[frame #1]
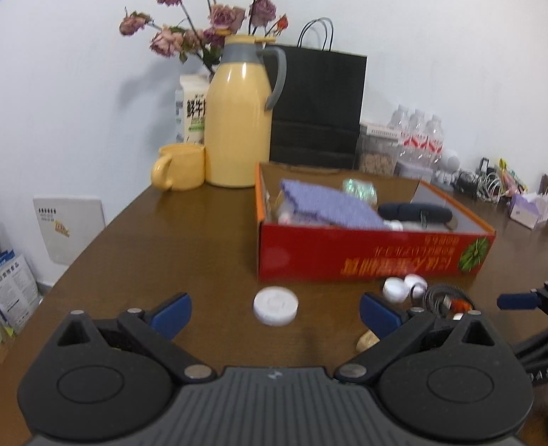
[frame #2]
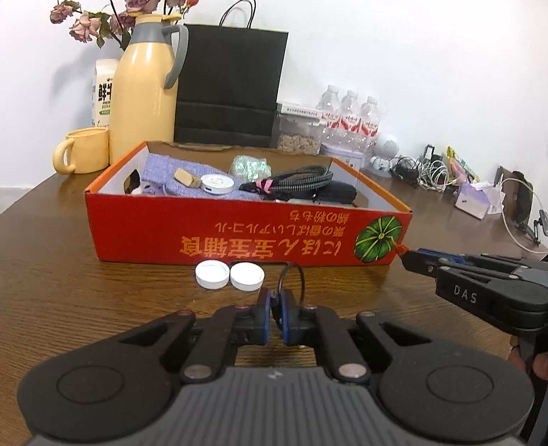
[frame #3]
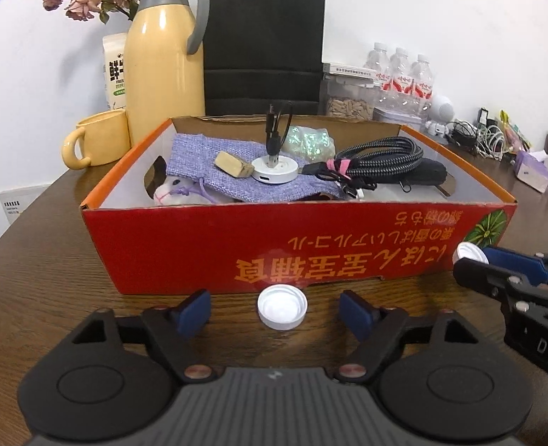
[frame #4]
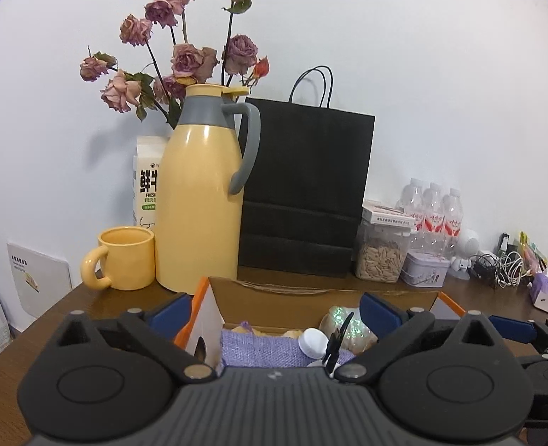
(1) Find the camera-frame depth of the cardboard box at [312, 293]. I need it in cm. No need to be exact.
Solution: 31
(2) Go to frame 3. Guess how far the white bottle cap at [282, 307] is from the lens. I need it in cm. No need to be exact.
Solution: 15
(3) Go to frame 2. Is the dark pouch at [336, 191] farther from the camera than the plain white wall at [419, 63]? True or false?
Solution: false
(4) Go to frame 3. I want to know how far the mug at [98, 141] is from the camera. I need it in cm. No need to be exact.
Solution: 34
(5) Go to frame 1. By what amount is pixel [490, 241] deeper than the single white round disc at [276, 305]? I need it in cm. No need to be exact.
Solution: 4
